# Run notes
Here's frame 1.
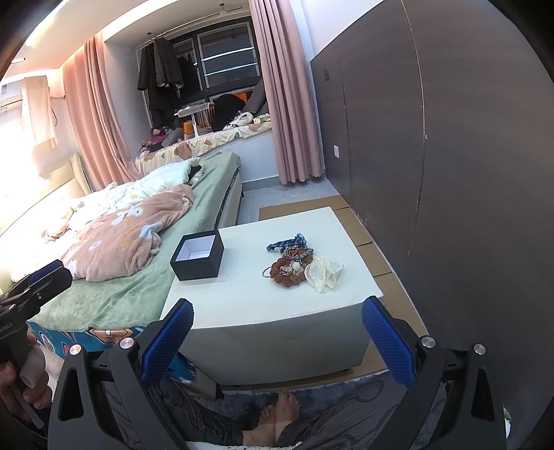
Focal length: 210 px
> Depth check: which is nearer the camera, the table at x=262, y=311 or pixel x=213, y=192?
Going with the table at x=262, y=311.
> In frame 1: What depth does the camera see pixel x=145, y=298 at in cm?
Looks like 45.1 cm.
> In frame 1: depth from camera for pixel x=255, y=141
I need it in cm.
191.1 cm, roughly.
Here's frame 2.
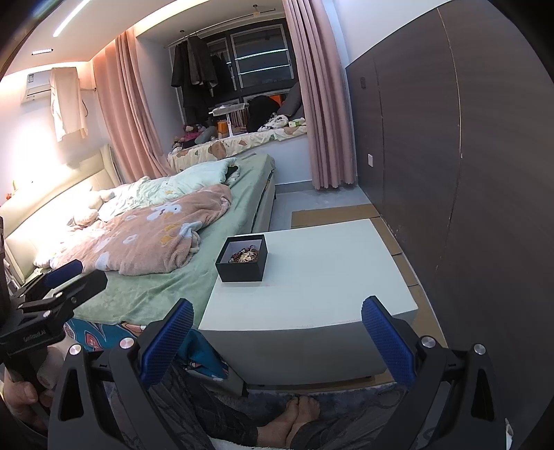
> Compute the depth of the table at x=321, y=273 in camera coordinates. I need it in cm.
About 49.3 cm from the camera.
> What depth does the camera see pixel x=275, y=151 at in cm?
Looks like 198.4 cm.
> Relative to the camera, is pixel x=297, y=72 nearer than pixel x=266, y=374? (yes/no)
No.
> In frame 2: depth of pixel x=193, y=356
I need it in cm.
Roughly 45.8 cm from the viewpoint.
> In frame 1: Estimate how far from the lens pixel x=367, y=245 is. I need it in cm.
I'd estimate 114.5 cm.
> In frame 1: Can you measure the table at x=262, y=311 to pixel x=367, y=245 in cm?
Somewhere around 94.5 cm.
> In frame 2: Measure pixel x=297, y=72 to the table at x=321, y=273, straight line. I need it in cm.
Best guess: 291.4 cm.
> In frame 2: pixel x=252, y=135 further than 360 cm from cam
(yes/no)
No.
